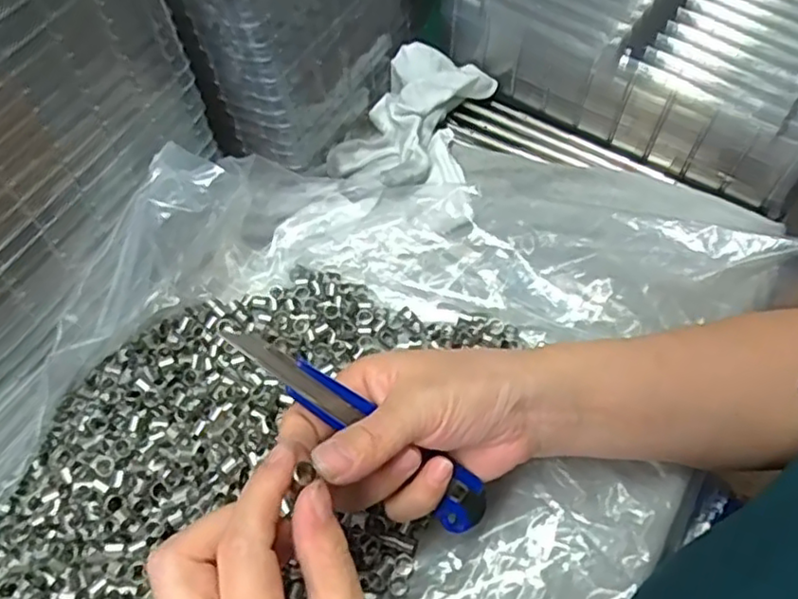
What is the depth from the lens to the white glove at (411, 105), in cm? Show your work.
Edge pixels: (436, 49), (387, 186)
True span across the view ≈ 10.6 cm
Span in the image = √((436 - 387)² + (186 - 49)²) = 145 px
Focal length ≈ 660 px
Distance = focal length · true span / span in the image = 660 · 10.6 / 145 = 48.2 cm
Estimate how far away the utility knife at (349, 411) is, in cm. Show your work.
Edge pixels: (221, 335), (485, 501)
True span across the view ≈ 13.5 cm
Span in the image = √((485 - 221)² + (501 - 335)²) = 312 px
Distance = focal length · true span / span in the image = 660 · 13.5 / 312 = 28.6 cm
